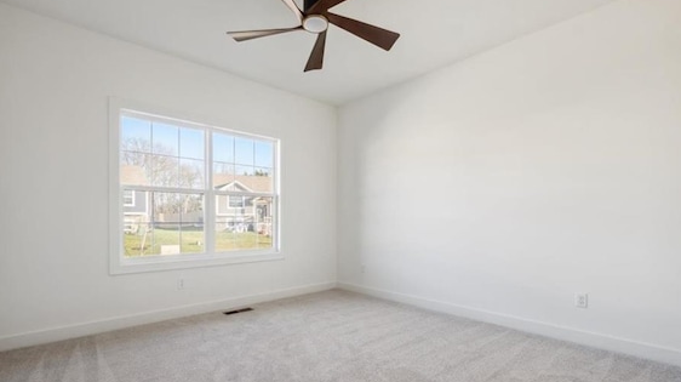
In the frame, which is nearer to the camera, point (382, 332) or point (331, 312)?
point (382, 332)

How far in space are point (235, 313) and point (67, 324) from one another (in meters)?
1.57

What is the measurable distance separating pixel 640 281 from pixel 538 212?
91 cm

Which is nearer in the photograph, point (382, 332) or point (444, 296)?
point (382, 332)

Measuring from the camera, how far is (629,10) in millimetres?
3010

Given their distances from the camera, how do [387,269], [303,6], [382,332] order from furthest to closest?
[387,269] > [382,332] > [303,6]

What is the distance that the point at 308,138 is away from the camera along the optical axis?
5.34 metres

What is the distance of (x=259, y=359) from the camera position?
9.00 feet

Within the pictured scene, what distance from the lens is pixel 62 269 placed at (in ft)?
10.3

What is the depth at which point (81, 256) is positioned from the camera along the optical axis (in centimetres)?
325

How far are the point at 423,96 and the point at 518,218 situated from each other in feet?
6.13

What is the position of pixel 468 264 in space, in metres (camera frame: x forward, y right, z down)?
(3.96, 1.41, 0.82)

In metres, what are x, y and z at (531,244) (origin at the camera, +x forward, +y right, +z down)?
(3.48, 1.84, 0.52)

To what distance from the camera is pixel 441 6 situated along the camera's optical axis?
10.2 feet

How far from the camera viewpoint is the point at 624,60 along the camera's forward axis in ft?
9.92

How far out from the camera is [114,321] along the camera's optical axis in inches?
133

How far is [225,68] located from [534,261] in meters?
3.98

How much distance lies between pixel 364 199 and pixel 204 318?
2.64m

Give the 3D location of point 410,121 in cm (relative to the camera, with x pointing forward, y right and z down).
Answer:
(466, 90, -89)

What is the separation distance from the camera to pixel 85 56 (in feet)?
11.0

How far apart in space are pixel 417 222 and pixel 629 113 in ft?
7.56

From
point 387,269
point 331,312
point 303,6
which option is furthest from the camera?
point 387,269
